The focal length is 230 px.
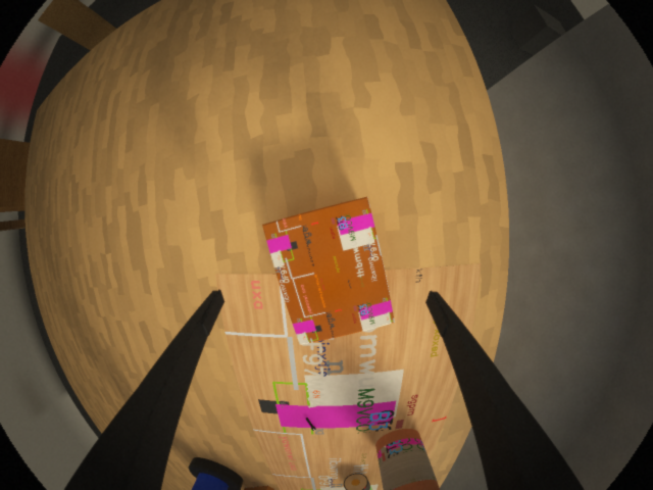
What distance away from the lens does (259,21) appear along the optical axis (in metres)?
0.139

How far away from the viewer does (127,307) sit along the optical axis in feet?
0.579

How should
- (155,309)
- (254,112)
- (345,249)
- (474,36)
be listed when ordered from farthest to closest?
1. (474,36)
2. (155,309)
3. (254,112)
4. (345,249)

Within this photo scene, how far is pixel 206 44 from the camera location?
0.142m

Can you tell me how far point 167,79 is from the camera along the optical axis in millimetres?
147

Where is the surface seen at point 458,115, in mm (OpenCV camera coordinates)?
(109, -107, 149)

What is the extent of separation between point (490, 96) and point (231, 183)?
0.756 m

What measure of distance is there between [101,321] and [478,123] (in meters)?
0.460

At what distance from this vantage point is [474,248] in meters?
0.162

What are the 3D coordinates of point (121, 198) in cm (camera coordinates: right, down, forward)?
(-20.2, -4.6, 16.2)

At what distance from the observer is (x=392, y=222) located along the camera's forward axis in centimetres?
16.1

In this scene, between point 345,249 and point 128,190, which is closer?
point 345,249

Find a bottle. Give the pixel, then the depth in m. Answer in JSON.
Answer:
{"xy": [404, 461], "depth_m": 0.142}

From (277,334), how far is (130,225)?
174 millimetres

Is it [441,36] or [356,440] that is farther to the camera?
[356,440]

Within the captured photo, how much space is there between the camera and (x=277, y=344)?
0.175 metres

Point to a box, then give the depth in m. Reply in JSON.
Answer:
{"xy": [331, 271], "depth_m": 0.124}

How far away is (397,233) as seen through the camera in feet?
0.531

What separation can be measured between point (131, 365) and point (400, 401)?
0.317 metres
